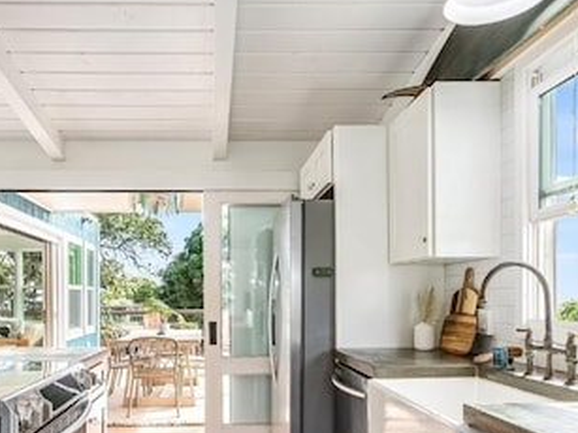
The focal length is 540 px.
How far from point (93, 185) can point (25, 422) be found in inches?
111

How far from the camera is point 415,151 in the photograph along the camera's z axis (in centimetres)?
275

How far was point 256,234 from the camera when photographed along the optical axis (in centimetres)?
401

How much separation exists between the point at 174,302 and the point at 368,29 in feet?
30.3

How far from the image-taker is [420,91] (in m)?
2.92

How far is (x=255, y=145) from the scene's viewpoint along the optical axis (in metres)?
4.09

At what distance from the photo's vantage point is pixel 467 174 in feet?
8.50

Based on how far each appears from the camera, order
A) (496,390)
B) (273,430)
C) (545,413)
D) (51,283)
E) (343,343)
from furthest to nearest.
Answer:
(51,283)
(273,430)
(343,343)
(496,390)
(545,413)

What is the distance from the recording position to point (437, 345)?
2.87 metres

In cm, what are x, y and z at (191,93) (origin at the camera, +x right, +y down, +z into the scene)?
(-60, -72, 328)

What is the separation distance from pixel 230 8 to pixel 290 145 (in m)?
1.87

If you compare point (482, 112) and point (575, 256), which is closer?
point (575, 256)

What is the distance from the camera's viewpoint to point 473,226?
2556 mm

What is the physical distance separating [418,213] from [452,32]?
92cm

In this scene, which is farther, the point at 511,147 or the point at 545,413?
the point at 511,147

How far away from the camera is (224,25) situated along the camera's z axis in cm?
241

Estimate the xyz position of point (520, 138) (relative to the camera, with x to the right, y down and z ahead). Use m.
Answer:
(0.97, -0.31, 2.49)

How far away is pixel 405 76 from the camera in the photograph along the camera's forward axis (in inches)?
130

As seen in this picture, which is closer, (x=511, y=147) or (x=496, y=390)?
(x=496, y=390)

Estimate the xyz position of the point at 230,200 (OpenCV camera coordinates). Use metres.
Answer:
(-0.45, -0.10, 4.01)

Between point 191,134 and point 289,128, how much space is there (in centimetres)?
70

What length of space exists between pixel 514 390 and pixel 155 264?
10228 millimetres

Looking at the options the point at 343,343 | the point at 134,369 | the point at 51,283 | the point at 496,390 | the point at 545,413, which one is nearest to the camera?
the point at 545,413
